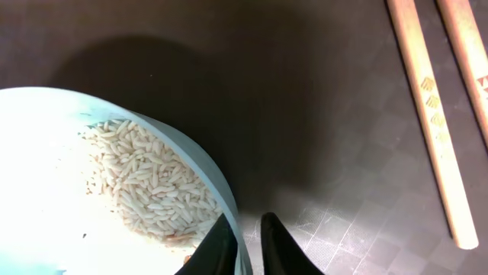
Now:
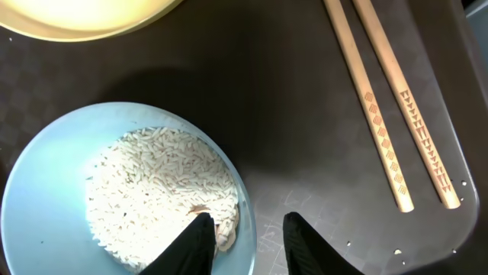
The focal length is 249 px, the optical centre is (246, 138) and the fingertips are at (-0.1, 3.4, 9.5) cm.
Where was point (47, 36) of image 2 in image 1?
out of view
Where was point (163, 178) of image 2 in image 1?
[132, 190]
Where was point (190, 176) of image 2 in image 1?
[168, 188]
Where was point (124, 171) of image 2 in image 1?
[83, 178]
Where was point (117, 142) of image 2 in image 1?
[71, 140]
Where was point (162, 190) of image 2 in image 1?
[131, 207]
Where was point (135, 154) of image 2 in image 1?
[95, 157]
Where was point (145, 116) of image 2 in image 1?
[99, 108]
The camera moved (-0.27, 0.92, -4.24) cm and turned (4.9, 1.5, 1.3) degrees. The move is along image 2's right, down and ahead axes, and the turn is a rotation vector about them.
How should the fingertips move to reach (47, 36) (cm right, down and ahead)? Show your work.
Same point in image 1: out of view, so can't triangulate
Estimated depth ≈ 13.6 cm
Right of the camera ≈ -11.0 cm
Down from the camera ≈ -5.7 cm
From the fingertips = (right, down, depth) - fingertips = (-11.0, -5.7, 13.6) - (-0.1, 3.4, 9.5) = (-10.9, -9.1, 4.1) cm
If I closed now, would that point be between the fingertips? no
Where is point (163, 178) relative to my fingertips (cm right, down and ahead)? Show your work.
Same point in image 1: (132, 190)
Lens distortion: small
Corrected for the turn = (132, 190) rotated by (-4.9, -1.5, -1.3) degrees = (123, 216)
Disparity in x = 123 - 163 = -40 px
Pixels from centre = 123 - 246 = -123 px
Depth = (focal length × move right - pixels from centre × move ahead) / disparity = (249 × (-0.27) - (-123) × (-4.24)) / (-40) = (-67.23 - 521.52) / (-40) = -588.75 / (-40) = 14.7 cm
Right of the camera = (x - centre x) × depth / focal length = (163 - 246) × 14.7 / 249 = -4.9 cm
Down from the camera = (y - centre y) × depth / focal length = (178 - 138) × 14.7 / 249 = 2.4 cm
From the fingertips = (right, down, depth) - fingertips = (-4.9, 2.4, 14.7) - (-0.1, 3.4, 9.5) = (-4.8, -1.0, 5.2) cm
If I closed now, would that point be between the fingertips? no
